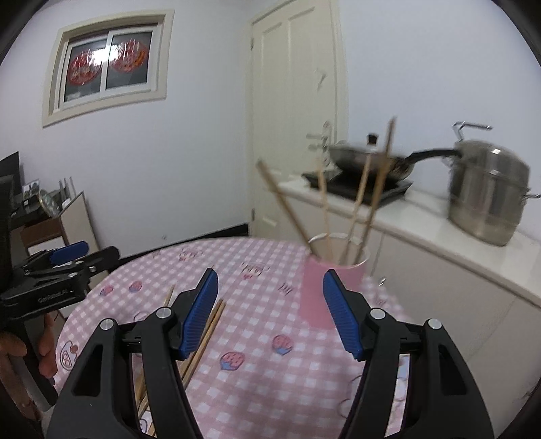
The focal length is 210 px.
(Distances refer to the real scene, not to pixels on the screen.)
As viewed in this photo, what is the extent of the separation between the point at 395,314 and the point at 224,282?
288 millimetres

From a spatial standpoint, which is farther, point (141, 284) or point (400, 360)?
point (141, 284)

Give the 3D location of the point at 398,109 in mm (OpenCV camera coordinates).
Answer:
(553, -474, 681)

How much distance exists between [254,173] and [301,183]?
1.040 metres

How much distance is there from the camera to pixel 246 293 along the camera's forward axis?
32.3 centimetres

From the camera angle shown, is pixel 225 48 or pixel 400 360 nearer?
pixel 400 360

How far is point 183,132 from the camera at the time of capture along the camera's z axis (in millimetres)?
1382

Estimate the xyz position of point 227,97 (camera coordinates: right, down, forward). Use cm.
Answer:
(-34.1, -99.0, 145.9)

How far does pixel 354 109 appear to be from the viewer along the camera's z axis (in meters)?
0.854

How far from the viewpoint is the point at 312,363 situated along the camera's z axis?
202 mm

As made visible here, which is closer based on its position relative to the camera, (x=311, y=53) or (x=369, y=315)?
(x=369, y=315)

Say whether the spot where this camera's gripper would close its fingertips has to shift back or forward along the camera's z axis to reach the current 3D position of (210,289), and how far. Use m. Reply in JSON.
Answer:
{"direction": "back", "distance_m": 0.028}

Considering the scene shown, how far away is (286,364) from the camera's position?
20.2cm

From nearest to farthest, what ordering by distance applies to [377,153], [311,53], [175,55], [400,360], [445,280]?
[400,360]
[445,280]
[377,153]
[311,53]
[175,55]

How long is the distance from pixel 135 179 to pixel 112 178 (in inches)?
7.59

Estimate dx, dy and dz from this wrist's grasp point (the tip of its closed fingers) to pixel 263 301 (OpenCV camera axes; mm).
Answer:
(-10, 88, 177)

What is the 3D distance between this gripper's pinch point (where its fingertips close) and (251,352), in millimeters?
157

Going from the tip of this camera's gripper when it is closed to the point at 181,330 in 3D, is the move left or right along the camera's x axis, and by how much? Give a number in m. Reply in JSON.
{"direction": "left", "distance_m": 0.035}

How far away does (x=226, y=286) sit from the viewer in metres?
0.337

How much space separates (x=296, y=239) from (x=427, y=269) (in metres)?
0.424

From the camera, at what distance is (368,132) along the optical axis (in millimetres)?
842

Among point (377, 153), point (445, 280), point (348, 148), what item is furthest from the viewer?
point (348, 148)

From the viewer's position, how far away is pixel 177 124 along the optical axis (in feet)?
4.377

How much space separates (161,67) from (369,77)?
1391mm

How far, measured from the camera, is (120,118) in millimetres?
1067

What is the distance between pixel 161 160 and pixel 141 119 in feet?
1.162

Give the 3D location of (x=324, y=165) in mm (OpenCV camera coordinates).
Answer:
(306, -302, 1102)
